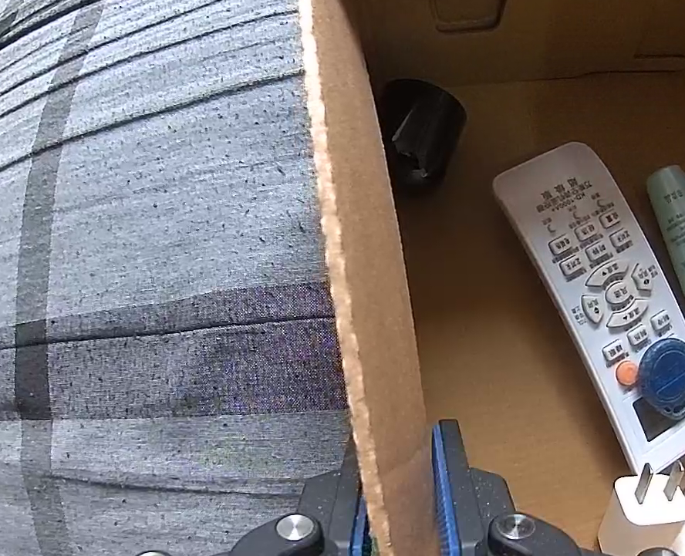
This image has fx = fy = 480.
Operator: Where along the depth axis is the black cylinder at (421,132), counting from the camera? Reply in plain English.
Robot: Relative to the camera, the black cylinder at (421,132) sits at a depth of 17.2 cm.
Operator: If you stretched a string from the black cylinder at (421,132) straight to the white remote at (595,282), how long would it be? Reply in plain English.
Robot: The estimated distance from the white remote at (595,282) to the black cylinder at (421,132) is 8.5 cm.
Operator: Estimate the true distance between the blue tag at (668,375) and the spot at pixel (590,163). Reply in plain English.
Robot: The segment joining the blue tag at (668,375) and the spot at pixel (590,163) has a length of 8.7 cm.
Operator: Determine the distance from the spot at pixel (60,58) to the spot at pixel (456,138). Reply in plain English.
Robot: The direct distance between the spot at pixel (60,58) and the spot at pixel (456,138) works out to 28.3 cm.
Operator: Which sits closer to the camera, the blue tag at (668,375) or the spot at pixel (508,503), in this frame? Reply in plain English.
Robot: The blue tag at (668,375) and the spot at pixel (508,503) differ in depth, and the closer of them is the spot at pixel (508,503).
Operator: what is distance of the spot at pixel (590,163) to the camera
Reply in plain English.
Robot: Looking through the camera, the spot at pixel (590,163) is about 16.3 cm away.
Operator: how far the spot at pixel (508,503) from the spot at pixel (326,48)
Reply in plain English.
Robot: The segment joining the spot at pixel (508,503) and the spot at pixel (326,48) has a length of 10.4 cm.
